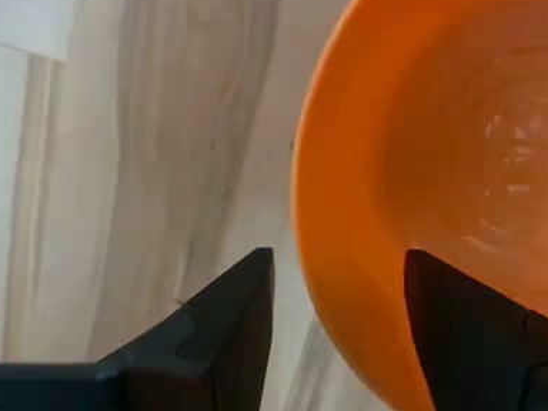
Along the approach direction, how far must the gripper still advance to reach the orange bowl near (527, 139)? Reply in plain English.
2.4 centimetres ahead.

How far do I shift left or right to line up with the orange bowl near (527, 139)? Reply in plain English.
Something like 4.9 centimetres to the right.

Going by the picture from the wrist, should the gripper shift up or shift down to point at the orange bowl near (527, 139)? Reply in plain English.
Camera frame says up.

